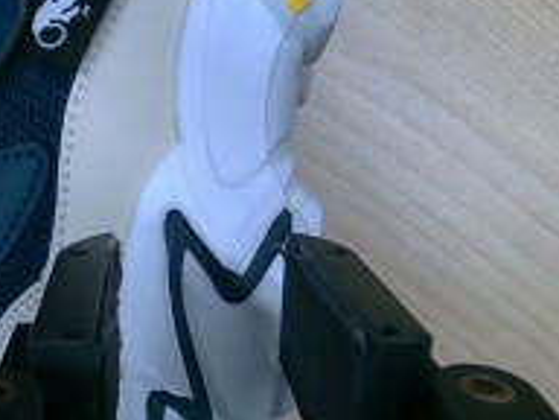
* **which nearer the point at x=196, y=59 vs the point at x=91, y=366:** point at x=91, y=366
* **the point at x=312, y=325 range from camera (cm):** 8.5
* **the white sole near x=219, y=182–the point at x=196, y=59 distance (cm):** 2.4
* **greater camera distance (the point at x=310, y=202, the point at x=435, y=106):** point at x=435, y=106
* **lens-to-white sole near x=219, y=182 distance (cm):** 12.3
